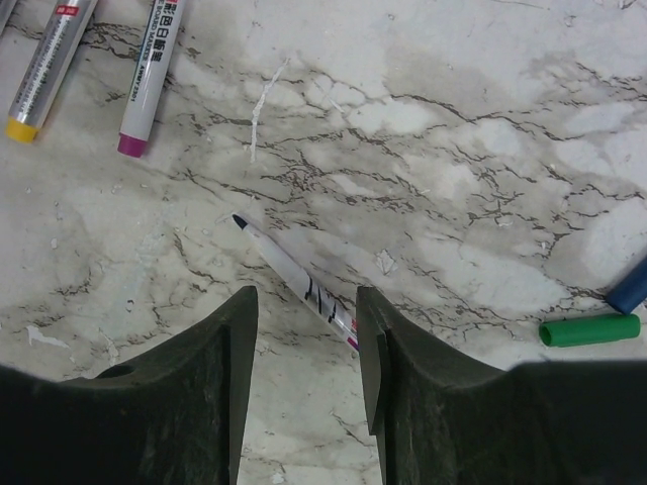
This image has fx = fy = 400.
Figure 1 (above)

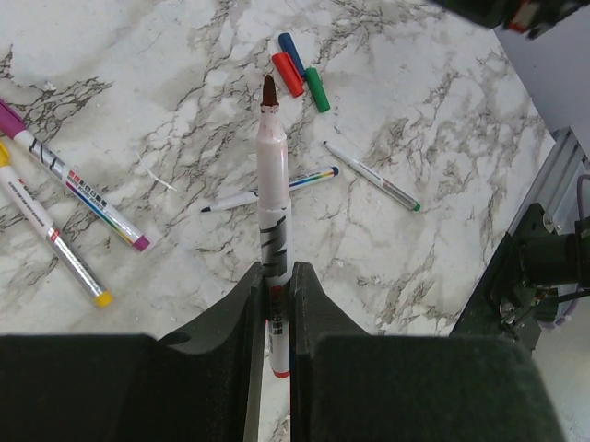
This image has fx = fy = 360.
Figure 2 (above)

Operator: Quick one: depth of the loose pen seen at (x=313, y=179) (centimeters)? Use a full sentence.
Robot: The camera sees the loose pen seen at (x=313, y=179) at a depth of 32.3 cm.
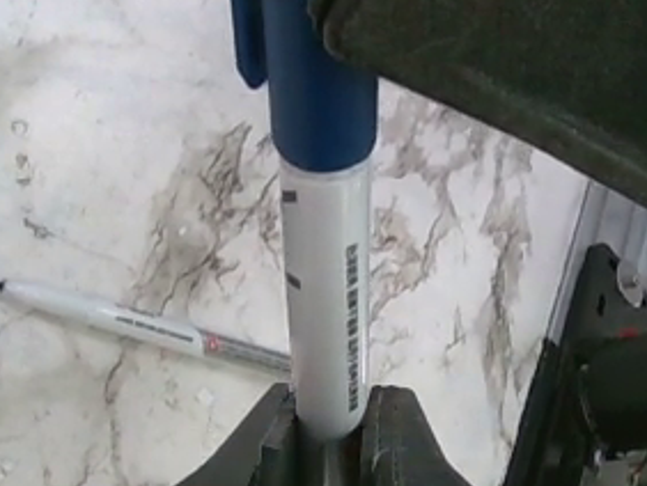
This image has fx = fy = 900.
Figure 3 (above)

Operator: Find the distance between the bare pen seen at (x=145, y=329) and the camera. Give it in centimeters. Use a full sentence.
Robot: In this image, the depth of the bare pen seen at (x=145, y=329) is roughly 31.5 cm.
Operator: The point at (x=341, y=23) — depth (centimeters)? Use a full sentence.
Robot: The z-distance from the camera to the point at (x=341, y=23) is 7.8 cm.
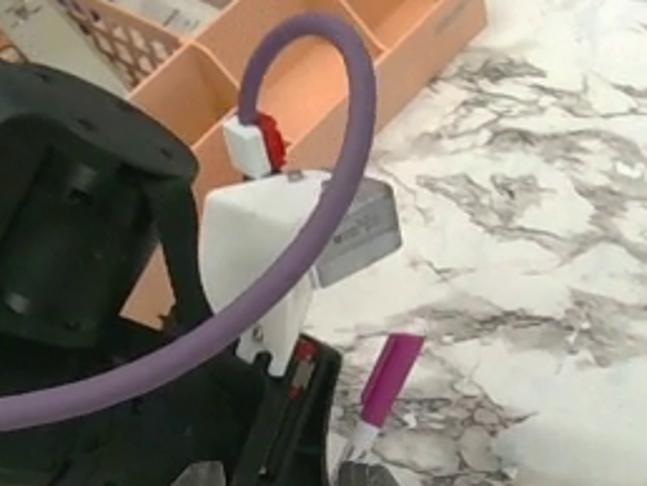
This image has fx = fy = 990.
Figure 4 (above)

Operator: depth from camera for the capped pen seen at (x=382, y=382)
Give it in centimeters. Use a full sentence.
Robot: The depth of the capped pen seen at (x=382, y=382) is 40.0 cm.
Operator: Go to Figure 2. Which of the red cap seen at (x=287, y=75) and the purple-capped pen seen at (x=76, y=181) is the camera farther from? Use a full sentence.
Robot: Comparing the red cap seen at (x=287, y=75) with the purple-capped pen seen at (x=76, y=181), the object at greater depth is the red cap.
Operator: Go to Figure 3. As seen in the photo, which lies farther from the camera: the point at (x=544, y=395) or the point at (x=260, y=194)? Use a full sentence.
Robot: Between the point at (x=544, y=395) and the point at (x=260, y=194), the greater distance from the camera belongs to the point at (x=544, y=395).
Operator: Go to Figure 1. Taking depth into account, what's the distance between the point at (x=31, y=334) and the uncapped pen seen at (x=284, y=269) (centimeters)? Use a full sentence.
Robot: The estimated distance from the uncapped pen seen at (x=284, y=269) to the point at (x=31, y=334) is 11.8 cm.
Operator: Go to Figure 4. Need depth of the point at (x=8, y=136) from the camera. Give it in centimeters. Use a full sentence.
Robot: The distance between the lens and the point at (x=8, y=136) is 24.0 cm.
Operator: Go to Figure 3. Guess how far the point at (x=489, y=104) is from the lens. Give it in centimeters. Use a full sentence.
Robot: The z-distance from the camera to the point at (x=489, y=104) is 8.8 cm.
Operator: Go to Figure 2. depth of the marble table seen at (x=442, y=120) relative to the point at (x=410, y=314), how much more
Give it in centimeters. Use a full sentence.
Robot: The offset in depth of the marble table seen at (x=442, y=120) relative to the point at (x=410, y=314) is 8.5 cm.
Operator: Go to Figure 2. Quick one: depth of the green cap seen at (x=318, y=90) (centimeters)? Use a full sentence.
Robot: The camera sees the green cap seen at (x=318, y=90) at a depth of 34.1 cm.
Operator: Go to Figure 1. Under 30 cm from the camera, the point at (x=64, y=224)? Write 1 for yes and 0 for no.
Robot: 1
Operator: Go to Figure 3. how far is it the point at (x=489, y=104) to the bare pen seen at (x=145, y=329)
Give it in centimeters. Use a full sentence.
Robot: The distance separating the point at (x=489, y=104) and the bare pen seen at (x=145, y=329) is roughly 24.3 cm.
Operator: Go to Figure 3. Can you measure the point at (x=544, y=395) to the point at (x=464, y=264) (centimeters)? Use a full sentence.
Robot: A string stretched from the point at (x=544, y=395) to the point at (x=464, y=264) would measure 8.5 cm.
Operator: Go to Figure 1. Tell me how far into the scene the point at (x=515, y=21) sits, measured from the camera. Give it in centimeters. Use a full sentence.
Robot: The estimated depth of the point at (x=515, y=21) from the camera is 15.8 cm.
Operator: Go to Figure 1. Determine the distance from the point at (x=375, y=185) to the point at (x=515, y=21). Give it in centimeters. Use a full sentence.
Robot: As the crow flies, the point at (x=375, y=185) to the point at (x=515, y=21) is 8.6 cm.
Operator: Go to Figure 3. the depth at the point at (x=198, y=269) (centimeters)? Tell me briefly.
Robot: The point at (x=198, y=269) sits 34.7 cm from the camera.
